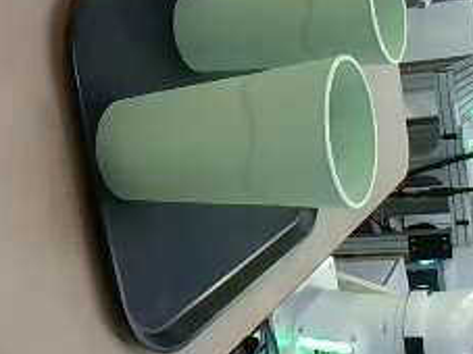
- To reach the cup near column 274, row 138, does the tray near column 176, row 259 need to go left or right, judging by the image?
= right
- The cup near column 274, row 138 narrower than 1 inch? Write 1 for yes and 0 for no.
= 0
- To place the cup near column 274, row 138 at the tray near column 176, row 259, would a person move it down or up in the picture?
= down
